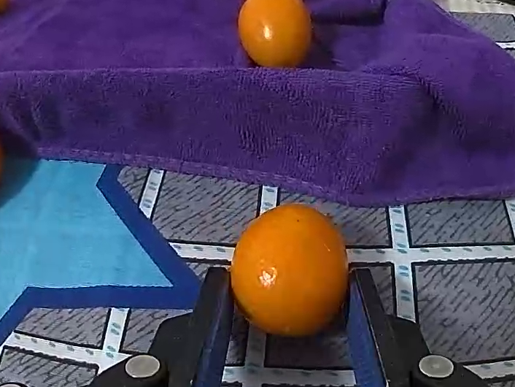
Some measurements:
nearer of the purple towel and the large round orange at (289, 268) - The large round orange
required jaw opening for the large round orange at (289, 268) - 1 inch
